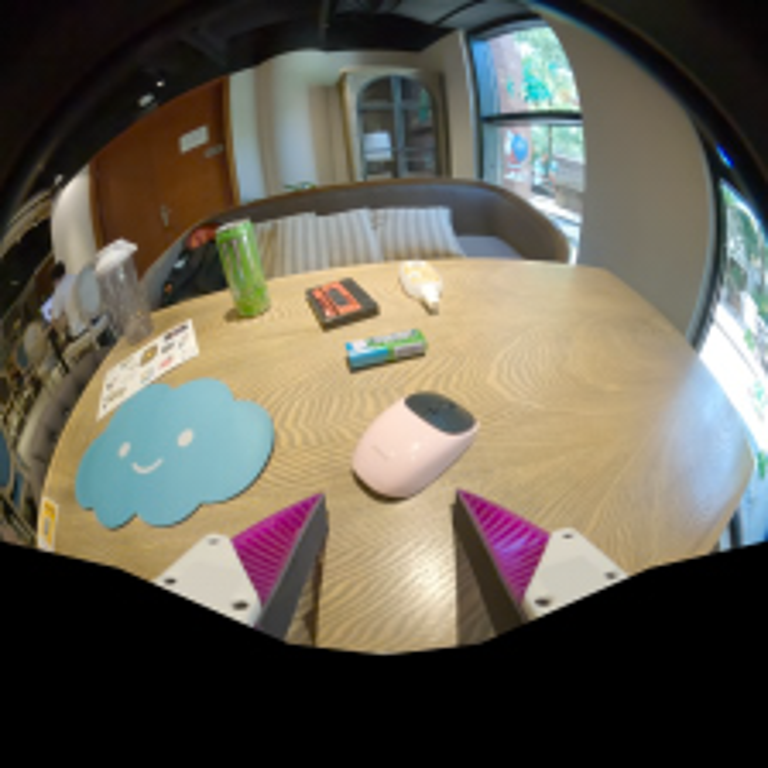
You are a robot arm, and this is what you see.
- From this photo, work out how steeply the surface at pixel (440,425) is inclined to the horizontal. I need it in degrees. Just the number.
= 18
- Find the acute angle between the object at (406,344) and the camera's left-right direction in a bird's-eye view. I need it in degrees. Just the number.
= 16
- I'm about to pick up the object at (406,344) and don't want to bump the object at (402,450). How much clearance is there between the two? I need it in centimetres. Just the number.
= 7.6
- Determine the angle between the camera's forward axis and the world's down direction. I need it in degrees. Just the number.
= 48
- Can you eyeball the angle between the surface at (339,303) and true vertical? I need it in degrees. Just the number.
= 89
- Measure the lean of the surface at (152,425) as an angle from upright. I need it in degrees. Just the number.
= 89
